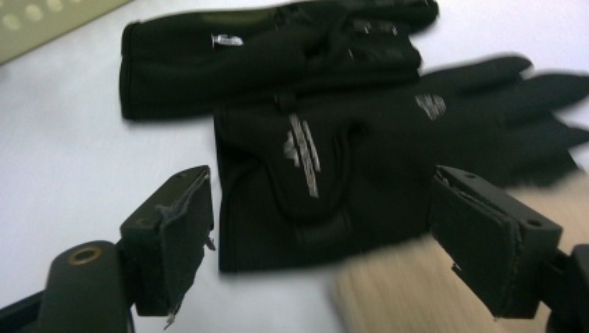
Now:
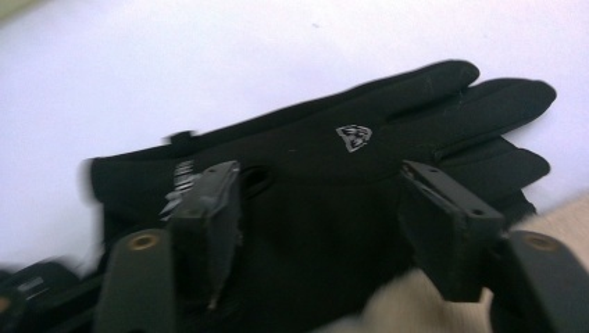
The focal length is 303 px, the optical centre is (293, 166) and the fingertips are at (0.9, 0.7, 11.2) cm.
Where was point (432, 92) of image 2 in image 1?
[493, 79]
